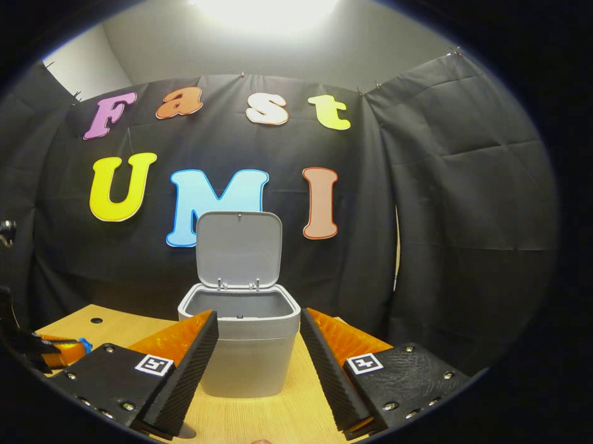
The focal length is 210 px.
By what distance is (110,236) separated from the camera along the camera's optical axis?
18.73 inches

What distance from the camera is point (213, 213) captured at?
15.09 inches

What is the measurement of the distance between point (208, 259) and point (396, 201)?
715 mm

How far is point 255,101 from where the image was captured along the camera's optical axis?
70.3 cm

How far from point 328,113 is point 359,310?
3.240ft

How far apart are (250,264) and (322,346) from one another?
347mm

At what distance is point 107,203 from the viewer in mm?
469

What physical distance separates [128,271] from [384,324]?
1085 millimetres

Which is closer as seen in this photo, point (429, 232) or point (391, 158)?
point (429, 232)

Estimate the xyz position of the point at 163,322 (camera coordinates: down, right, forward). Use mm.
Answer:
(429, -473, 524)

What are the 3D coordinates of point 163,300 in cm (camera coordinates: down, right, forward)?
(32.1, -46.2, 54.5)

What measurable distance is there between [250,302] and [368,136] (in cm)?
88.4

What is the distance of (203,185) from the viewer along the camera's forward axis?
1.921ft

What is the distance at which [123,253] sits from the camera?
1.621ft

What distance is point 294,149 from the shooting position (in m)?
0.710

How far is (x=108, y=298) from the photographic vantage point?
0.455 m

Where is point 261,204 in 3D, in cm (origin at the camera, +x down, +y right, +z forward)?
(-6.3, -11.3, 63.0)

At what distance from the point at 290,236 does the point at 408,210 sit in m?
0.473

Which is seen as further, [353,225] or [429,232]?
[353,225]

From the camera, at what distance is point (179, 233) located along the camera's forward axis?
21.61 inches
